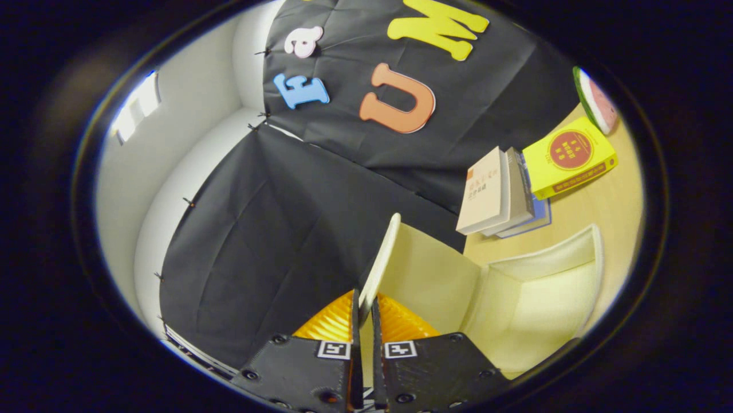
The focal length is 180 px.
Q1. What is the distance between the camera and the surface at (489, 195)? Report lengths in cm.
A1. 42.2 cm

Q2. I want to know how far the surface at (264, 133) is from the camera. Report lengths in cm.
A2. 102.2 cm

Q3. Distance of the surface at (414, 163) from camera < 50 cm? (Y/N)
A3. N

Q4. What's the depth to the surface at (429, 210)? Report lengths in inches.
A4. 37.1 in

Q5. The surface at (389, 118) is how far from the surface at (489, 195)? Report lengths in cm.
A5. 57.0 cm

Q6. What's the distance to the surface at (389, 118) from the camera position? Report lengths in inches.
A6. 28.5 in

